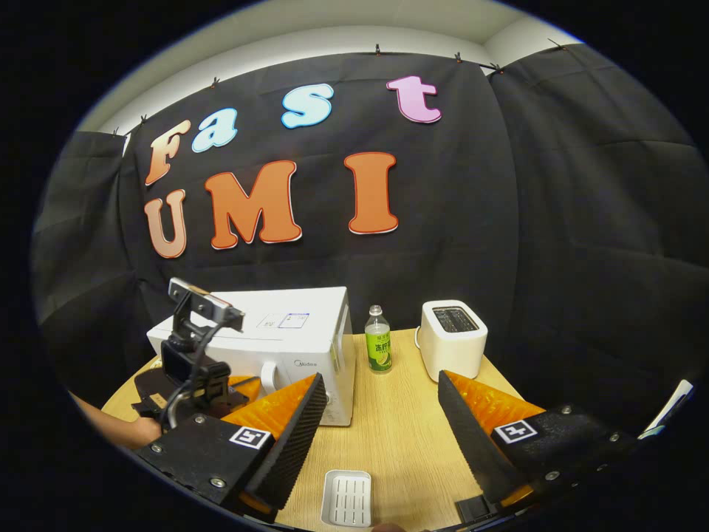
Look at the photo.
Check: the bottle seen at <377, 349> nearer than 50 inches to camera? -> yes
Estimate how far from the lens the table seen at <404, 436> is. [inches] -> 12.9 inches
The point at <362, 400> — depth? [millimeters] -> 457 millimeters
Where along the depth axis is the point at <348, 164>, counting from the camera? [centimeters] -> 67.5 centimeters
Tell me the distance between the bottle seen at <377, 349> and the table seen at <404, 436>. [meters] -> 0.249 meters
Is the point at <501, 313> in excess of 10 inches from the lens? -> yes
